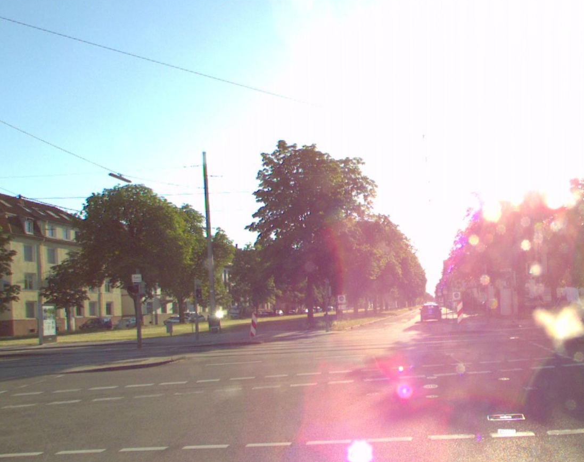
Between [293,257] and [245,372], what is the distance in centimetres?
2364

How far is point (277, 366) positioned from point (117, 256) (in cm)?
5335

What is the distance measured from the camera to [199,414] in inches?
316

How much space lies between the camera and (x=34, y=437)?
7.40 metres

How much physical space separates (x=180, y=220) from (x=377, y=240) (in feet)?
92.8

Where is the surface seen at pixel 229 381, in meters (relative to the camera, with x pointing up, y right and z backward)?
(-3.13, -1.22, -11.33)

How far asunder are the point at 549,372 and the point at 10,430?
8689mm

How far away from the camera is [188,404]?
357 inches

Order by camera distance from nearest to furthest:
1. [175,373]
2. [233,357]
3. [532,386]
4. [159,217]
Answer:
[532,386] → [175,373] → [233,357] → [159,217]

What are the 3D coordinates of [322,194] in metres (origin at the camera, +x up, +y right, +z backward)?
(2.43, 2.45, -37.13)

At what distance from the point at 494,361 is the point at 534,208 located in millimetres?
21605

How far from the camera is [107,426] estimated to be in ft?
25.5

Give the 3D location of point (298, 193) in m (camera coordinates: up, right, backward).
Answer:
(2.75, 0.92, -41.39)

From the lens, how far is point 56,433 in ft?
24.7

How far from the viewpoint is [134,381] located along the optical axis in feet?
41.3

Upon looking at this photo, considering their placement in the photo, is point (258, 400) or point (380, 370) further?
point (380, 370)

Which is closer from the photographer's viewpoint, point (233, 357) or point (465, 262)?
point (233, 357)

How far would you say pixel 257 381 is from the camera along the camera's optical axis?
1106 centimetres

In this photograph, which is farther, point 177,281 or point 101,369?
point 177,281

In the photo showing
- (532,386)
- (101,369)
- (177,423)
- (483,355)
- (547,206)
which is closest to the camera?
(177,423)

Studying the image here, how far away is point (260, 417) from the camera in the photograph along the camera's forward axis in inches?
291

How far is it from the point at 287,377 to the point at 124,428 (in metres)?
4.33

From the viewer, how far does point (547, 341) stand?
14.3 metres
